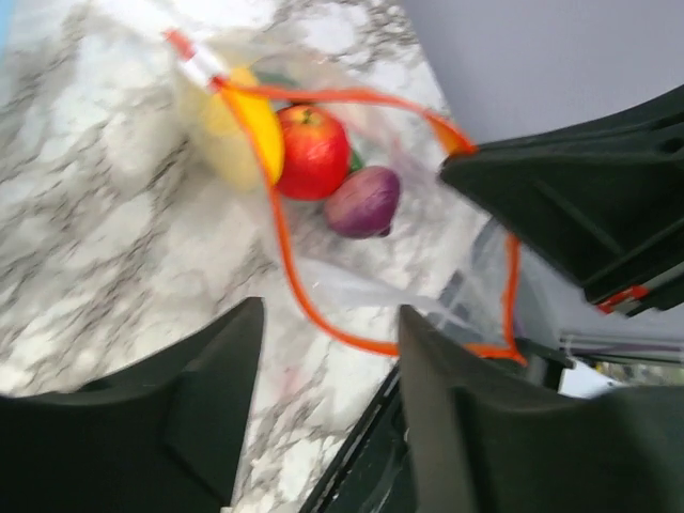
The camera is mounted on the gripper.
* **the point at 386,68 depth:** 50.0 centimetres
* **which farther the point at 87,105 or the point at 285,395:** the point at 285,395
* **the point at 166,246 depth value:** 32.1 centimetres
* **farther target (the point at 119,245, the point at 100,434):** the point at 119,245
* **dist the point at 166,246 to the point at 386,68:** 34.0 centimetres
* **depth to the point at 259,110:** 28.0 centimetres
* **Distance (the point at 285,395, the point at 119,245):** 19.3 centimetres
